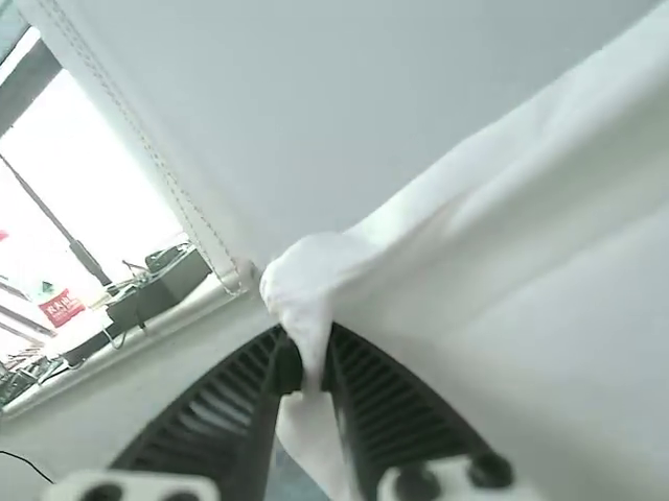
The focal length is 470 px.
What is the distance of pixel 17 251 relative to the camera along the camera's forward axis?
5.022ft

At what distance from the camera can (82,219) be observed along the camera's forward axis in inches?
59.54

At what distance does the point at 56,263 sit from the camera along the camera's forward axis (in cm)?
150.3

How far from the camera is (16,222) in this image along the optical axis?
150.1 cm
